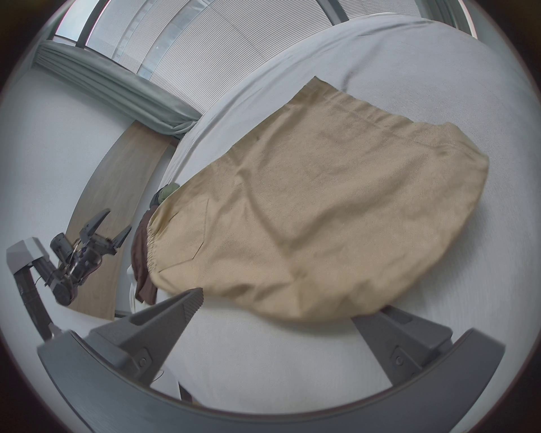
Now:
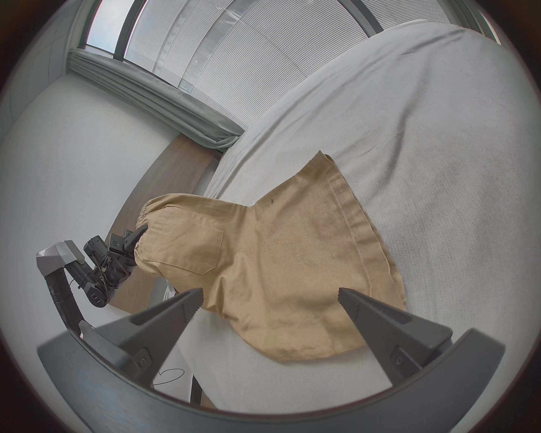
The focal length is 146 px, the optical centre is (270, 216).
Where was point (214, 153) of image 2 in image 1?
[170, 140]
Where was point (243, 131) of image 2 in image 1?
[200, 115]
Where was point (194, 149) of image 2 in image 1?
[150, 136]
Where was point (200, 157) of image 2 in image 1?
[156, 144]
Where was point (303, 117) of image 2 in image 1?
[258, 93]
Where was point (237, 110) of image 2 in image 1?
[195, 95]
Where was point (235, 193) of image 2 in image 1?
[190, 171]
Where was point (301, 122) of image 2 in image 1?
[255, 97]
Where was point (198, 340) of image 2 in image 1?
hidden
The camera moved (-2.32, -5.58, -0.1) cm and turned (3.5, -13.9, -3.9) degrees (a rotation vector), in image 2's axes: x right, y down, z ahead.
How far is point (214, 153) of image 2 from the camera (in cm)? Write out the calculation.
Same point in image 1: (170, 140)
Lens distortion: too large to triangulate
Estimated depth ≈ 128.7 cm
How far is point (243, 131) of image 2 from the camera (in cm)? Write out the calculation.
Same point in image 1: (200, 115)
Lens distortion: too large to triangulate
Estimated depth ≈ 121.1 cm
